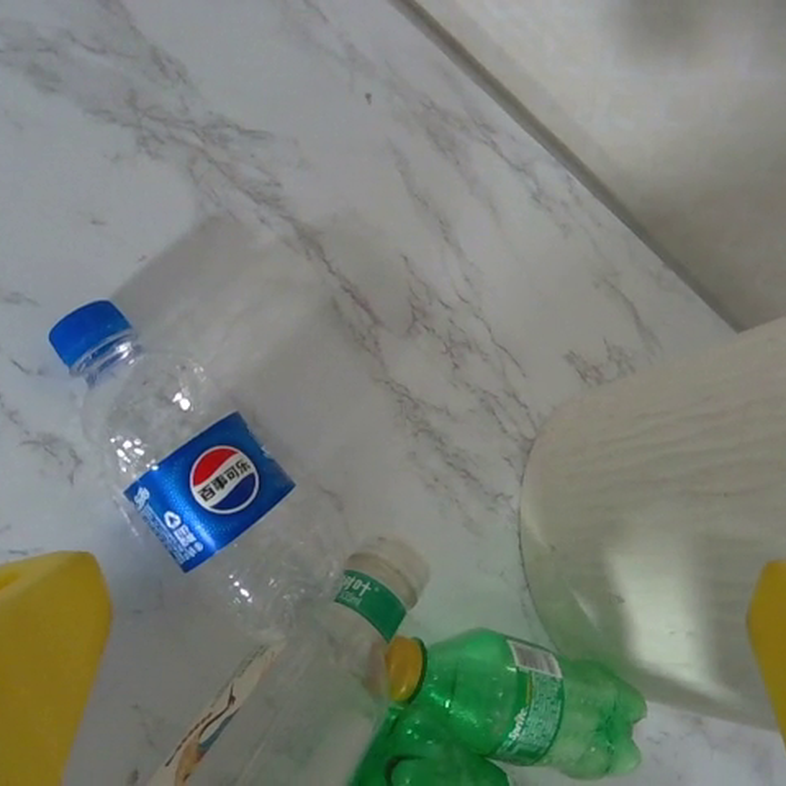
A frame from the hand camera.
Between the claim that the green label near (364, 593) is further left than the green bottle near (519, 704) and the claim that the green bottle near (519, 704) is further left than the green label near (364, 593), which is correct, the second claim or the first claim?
the first claim
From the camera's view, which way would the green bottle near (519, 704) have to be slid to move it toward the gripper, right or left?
left
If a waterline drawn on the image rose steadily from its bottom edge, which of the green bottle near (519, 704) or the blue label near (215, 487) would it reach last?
the blue label
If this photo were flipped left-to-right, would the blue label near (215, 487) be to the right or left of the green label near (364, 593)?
right
